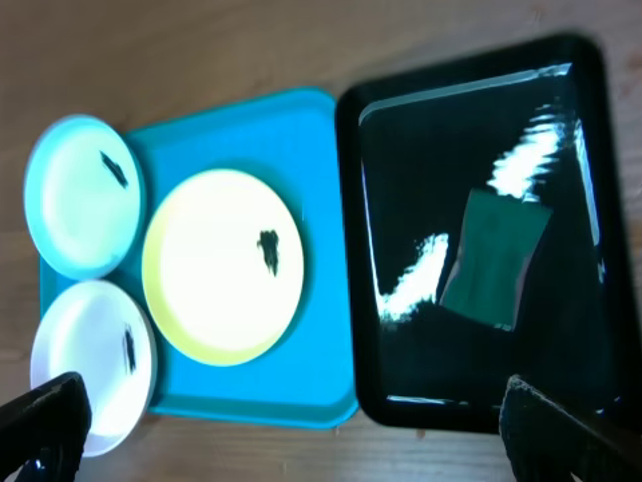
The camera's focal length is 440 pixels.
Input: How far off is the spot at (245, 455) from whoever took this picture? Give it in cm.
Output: The depth is 41.5 centimeters.
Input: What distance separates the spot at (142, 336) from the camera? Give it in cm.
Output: 45.3 centimeters or so.
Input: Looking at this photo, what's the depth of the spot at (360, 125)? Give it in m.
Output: 0.388 meters or so.
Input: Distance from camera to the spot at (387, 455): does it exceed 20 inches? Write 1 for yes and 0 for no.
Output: 0
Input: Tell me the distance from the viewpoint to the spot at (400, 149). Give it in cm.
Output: It's 37.5 centimeters away.
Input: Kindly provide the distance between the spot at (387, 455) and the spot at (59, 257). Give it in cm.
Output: Estimated: 42.7 centimeters.
